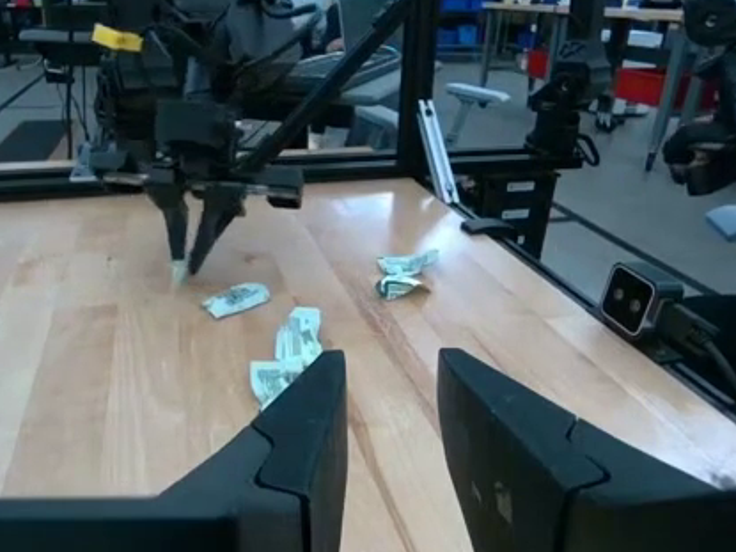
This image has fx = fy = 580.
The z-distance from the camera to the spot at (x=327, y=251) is twenty-two inches.
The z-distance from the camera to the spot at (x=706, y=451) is thirteen inches.
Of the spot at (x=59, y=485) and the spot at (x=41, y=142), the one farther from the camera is the spot at (x=41, y=142).
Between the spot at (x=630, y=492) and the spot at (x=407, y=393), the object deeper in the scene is the spot at (x=407, y=393).
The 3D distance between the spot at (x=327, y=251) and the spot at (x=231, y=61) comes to eight inches.
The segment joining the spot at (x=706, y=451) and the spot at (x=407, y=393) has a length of seven inches.
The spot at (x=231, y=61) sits eighteen inches from the camera.
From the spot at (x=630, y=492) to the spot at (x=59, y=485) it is twelve inches.
